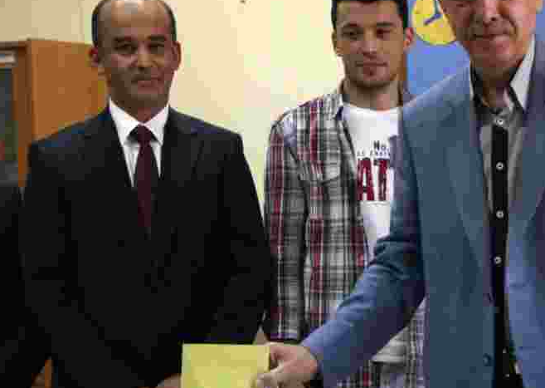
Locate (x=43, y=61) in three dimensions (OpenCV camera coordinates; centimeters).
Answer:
(-91, -53, 360)

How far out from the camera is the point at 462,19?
1.40 m

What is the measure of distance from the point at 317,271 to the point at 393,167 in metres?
0.36

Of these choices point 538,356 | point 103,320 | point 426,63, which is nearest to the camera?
point 538,356

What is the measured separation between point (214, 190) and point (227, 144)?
135 mm

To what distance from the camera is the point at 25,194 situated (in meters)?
2.16

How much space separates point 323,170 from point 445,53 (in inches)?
45.0

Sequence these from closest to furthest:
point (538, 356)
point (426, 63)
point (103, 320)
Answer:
point (538, 356) < point (103, 320) < point (426, 63)

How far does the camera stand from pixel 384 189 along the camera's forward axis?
2.44m

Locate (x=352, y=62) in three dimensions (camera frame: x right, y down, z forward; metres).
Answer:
(0.23, -0.37, 2.49)

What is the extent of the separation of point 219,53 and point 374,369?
6.51 feet

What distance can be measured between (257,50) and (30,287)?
2.14m

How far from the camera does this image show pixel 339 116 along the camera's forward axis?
8.26 feet

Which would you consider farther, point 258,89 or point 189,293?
point 258,89

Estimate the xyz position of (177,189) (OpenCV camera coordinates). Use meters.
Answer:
(-0.22, -0.01, 2.11)

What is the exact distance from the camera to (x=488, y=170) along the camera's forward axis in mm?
1395

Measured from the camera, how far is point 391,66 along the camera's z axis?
2.49m

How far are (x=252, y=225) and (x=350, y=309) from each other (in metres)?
0.67

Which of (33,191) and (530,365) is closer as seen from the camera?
(530,365)

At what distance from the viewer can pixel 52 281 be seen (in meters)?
2.06

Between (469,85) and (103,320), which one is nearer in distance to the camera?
(469,85)

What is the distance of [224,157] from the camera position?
219 cm

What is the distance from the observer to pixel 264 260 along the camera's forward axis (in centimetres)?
215
